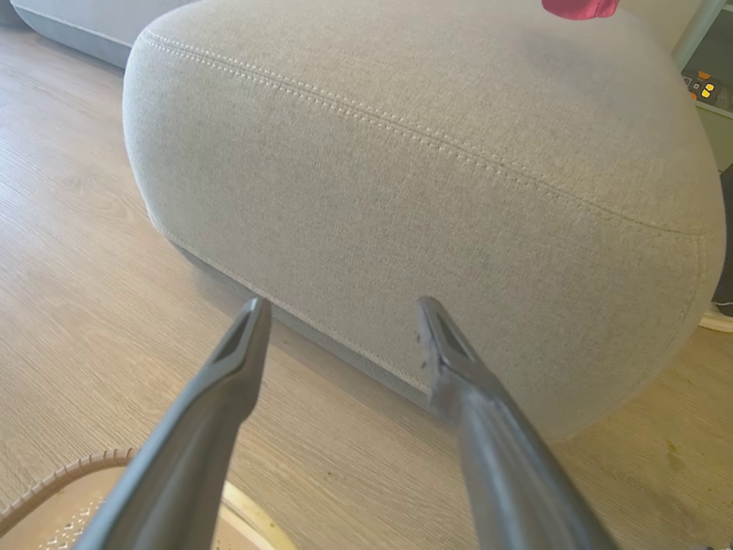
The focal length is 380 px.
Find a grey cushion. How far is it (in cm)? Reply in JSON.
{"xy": [395, 151], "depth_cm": 26.5}
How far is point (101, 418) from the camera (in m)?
0.415
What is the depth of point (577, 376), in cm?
27.5
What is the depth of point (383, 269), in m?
0.307
